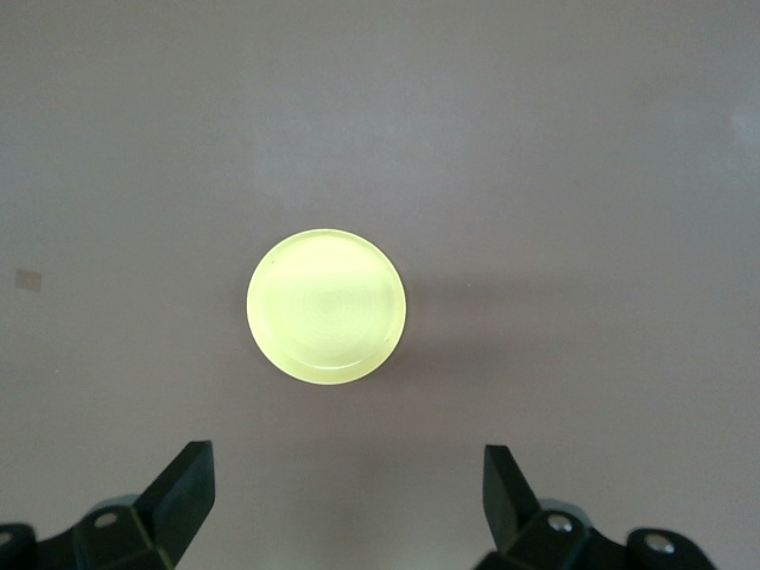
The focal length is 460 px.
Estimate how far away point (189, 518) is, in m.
0.132
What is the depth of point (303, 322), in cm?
55.3
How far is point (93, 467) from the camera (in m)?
0.586
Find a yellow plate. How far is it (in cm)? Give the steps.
Location: (327, 304)
Edges: (246, 306), (406, 306)
Apparent size = 406 - 246 = 160 px
Actual size ≈ 18.9 cm
Depth = focal length * actual size / apparent size = 460 * 18.9 / 160 = 54.3 cm
